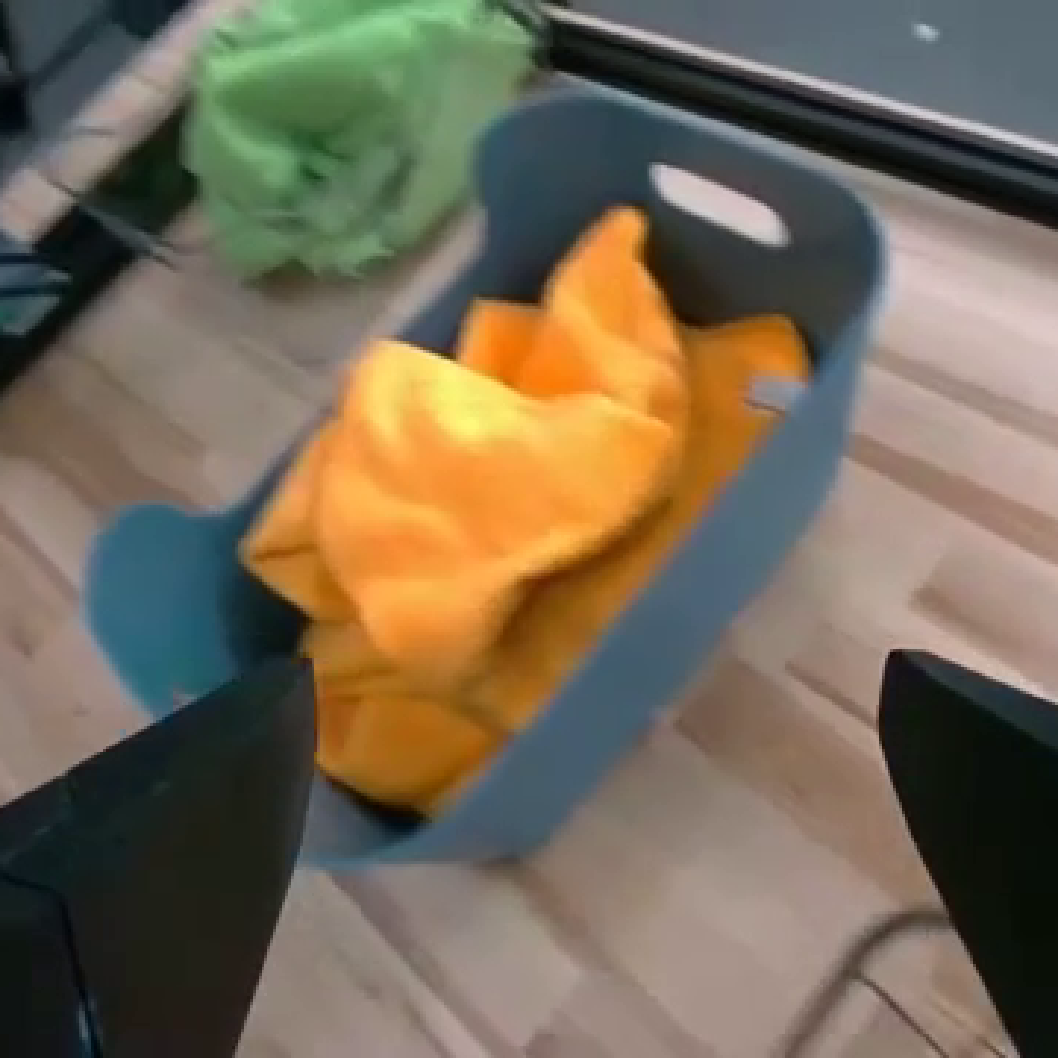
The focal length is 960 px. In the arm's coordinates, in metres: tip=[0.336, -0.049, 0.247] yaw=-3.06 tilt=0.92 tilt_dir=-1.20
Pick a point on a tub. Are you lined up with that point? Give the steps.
Tub: at (592, 706)
Spot straight below the gripper: (819, 938)
Offset right in the picture ≈ -0.051 m
Offset up in the picture ≈ 0.058 m
Picture right, in the arm's axes = (cos(yaw), sin(yaw)) = (cos(-3.06), sin(-3.06)) = (-0.997, -0.082)
Picture up, in the arm's axes = (-sin(yaw), cos(yaw)) = (0.082, -0.997)
Move = offset right · picture right + offset up · picture up = -0.051 · (-0.997, -0.082) + 0.058 · (0.082, -0.997) = (0.056, -0.054) m
New position = tip + move = (0.336, -0.049) + (0.056, -0.054) = (0.392, -0.103) m
Length of the move = √(0.056² + (-0.054)²) = 0.078 m
Lined up (within 0.02 m)? 0.078 ≥ 0.02, so no
